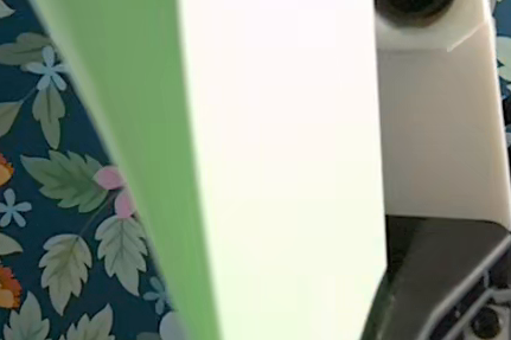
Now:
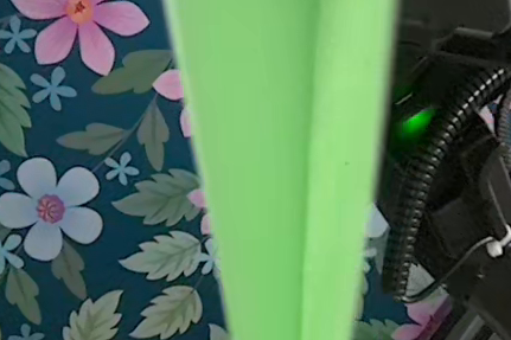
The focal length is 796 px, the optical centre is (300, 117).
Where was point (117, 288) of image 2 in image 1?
out of view
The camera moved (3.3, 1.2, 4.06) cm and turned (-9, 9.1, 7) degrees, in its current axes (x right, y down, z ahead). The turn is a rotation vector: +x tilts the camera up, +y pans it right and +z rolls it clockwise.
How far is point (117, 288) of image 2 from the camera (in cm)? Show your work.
In image 1: out of view, so can't triangulate
Estimated depth ≈ 72.4 cm
